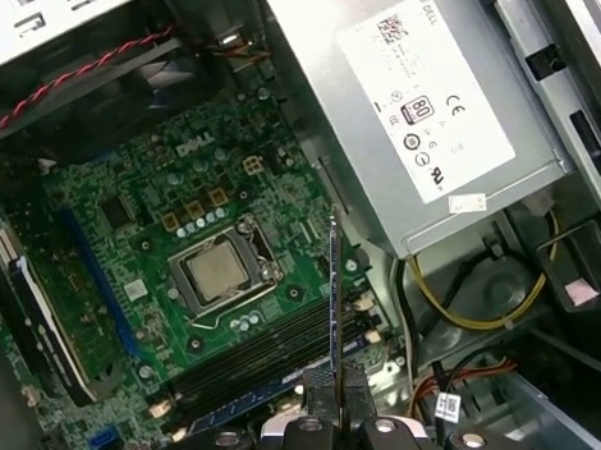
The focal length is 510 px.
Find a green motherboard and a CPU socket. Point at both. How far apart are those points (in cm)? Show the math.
Green motherboard: at (168, 257), depth ~ 34.3 cm
CPU socket: at (229, 269), depth ~ 33.9 cm
Gap in the image plane ~ 4.3 cm
Depth gap = 34.3 - 33.9 = 0.4 cm
Distance = sqrt(gap in the image plane**2 + depth gap**2) = sqrt(4.3**2 + 0.4**2) = 4.3 cm
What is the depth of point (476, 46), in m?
0.206
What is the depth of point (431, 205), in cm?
20.5
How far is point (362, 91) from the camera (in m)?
0.207
